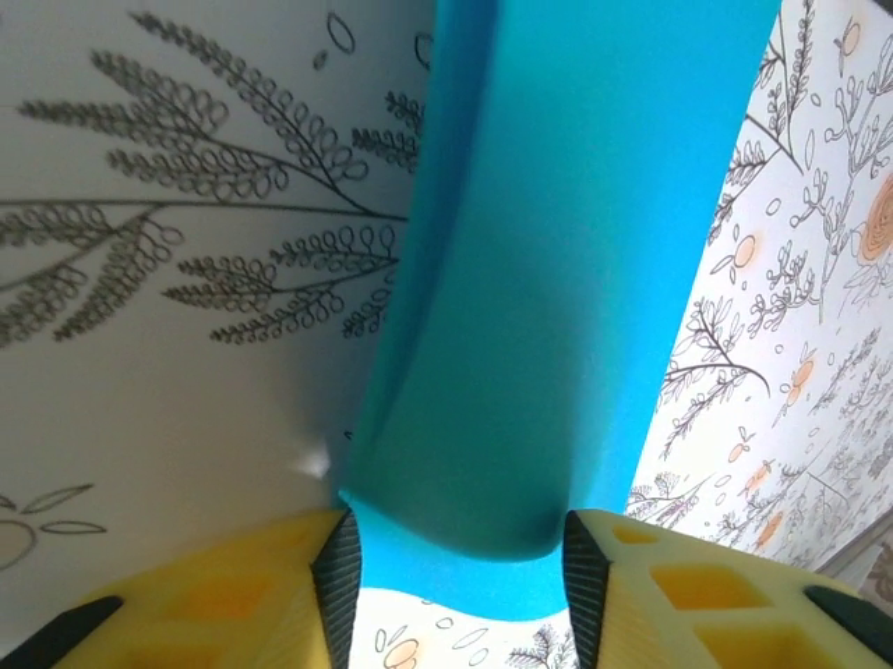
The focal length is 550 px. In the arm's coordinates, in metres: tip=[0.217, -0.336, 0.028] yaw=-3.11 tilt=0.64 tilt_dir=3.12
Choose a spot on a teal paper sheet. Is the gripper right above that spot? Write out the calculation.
Teal paper sheet: pixel (583, 119)
Where the gripper would land: (436, 507)
Error right in the image ≈ 0.031 m
Error up in the image ≈ 0.064 m
Image right, in the arm's axes = (cos(yaw), sin(yaw)) = (cos(-3.11), sin(-3.11)) = (-1.000, -0.032)
Image up, in the arm's axes = (-sin(yaw), cos(yaw)) = (0.032, -1.000)
Move = error right × image right + error up × image up = 0.031 × (-1.000, -0.032) + 0.064 × (0.032, -1.000) = (-0.029, -0.065) m
Target = tip + move = (0.217, -0.336) + (-0.029, -0.065) = (0.188, -0.401) m
Length of the move = √((-0.029)² + (-0.065)²) = 0.071 m
Lined up (within 0.02 m)? 0.071 ≥ 0.02, so no
